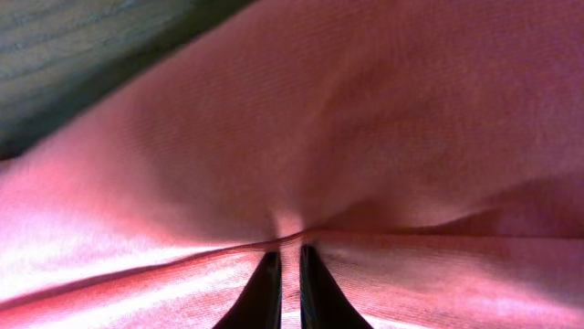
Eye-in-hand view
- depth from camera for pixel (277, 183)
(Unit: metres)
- 0.082 metres
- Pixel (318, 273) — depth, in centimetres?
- 7.3 centimetres
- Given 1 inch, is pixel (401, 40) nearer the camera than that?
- No
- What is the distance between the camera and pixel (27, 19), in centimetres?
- 6.5 centimetres
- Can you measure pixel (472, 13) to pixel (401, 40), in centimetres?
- 1.4 centimetres
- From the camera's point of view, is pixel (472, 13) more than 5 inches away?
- No
